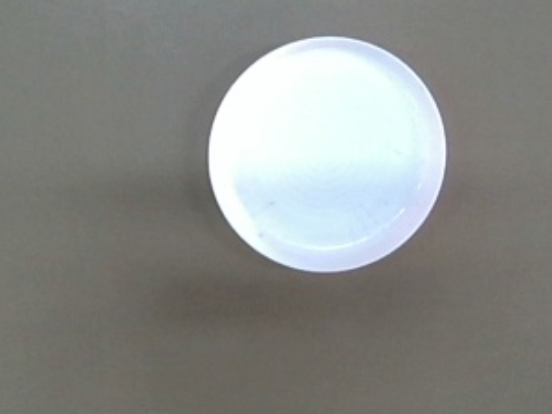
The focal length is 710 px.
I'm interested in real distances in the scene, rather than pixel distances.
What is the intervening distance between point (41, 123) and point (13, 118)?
0.022 metres

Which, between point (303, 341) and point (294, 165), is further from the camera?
point (303, 341)

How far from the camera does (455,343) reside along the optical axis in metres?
0.610

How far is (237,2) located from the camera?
1.780 ft

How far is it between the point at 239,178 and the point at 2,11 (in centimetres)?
22.3

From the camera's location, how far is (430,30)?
553 mm

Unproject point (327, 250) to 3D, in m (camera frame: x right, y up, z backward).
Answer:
(0.041, -0.034, -0.579)

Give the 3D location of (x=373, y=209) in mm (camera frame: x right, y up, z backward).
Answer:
(78, -2, -576)

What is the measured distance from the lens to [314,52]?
0.544m

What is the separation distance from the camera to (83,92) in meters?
0.552

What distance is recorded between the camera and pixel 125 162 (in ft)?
1.854

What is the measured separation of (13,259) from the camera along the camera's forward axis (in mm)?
578

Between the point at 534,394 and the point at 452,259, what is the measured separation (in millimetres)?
146

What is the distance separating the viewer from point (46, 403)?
606 millimetres

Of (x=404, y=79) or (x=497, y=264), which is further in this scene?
(x=497, y=264)

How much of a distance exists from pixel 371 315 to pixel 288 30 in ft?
0.805

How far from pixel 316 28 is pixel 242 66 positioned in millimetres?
64

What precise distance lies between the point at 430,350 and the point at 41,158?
0.360 metres

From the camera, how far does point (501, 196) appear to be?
1.918 feet

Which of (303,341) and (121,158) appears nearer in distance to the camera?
(121,158)

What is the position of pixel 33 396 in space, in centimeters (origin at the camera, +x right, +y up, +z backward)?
(-20.6, -16.1, -60.4)
